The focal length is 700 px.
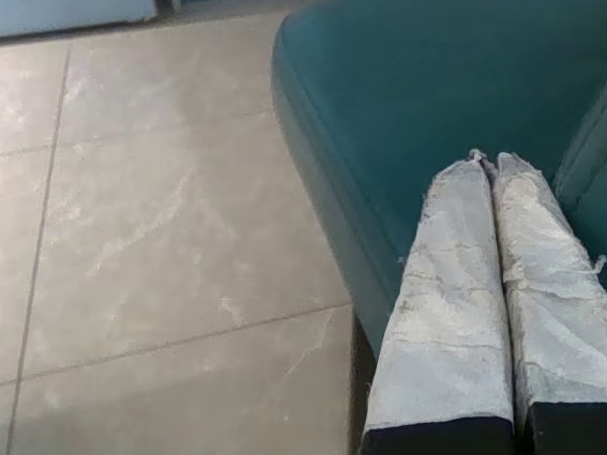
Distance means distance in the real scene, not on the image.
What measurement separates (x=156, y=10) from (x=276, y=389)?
1.289 m

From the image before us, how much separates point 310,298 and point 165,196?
387 millimetres

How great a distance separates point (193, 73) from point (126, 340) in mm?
820

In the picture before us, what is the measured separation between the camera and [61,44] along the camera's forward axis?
1.874 m

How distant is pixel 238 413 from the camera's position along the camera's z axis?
36.13 inches

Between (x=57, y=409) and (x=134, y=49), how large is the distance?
3.556ft

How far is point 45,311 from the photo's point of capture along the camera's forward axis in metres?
1.110

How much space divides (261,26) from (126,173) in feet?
2.202

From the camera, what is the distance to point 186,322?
1.055 metres

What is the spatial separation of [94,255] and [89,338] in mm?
186

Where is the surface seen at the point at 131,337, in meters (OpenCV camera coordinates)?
(-0.238, 0.156, 1.046)

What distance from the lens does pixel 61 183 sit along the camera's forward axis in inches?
53.91

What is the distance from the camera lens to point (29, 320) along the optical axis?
1098 mm

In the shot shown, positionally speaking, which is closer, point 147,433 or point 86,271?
point 147,433

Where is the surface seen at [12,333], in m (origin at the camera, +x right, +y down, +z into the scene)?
(-0.406, 0.150, 1.079)

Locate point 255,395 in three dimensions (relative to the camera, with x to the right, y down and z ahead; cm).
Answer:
(-5.9, 21.9, 93.8)

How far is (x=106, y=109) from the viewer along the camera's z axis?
157.5cm

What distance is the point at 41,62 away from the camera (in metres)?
1.801

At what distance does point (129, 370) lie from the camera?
0.996m
